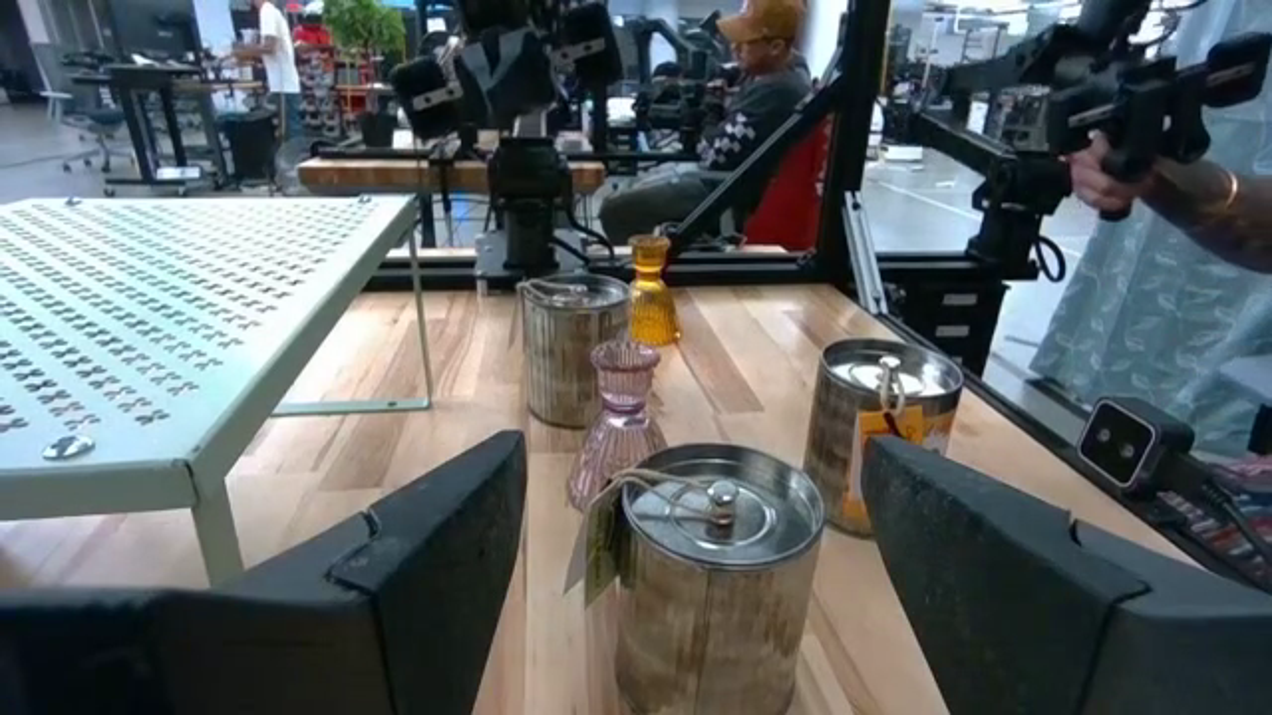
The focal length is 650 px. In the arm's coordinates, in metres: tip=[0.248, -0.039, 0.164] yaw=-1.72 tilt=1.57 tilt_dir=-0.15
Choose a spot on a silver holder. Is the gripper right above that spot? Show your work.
Silver holder: at (716, 547)
Where the gripper would land: below the picture
Error right in the picture ≈ 0.019 m
Error up in the picture ≈ 0.100 m
Picture right, in the arm's axes = (cos(yaw), sin(yaw)) = (cos(-1.72), sin(-1.72)) = (-0.149, -0.989)
Picture up, in the arm's axes = (-sin(yaw), cos(yaw)) = (0.989, -0.149)
Move = error right × picture right + error up × picture up = 0.019 × (-0.149, -0.989) + 0.100 × (0.989, -0.149) = (0.096, -0.034) m
Target = tip + move = (0.248, -0.039) + (0.096, -0.034) = (0.344, -0.073) m
Distance to move = √(0.096² + (-0.034)²) = 0.102 m
Lined up (within 0.02 m)? 0.102 ≥ 0.02, so no
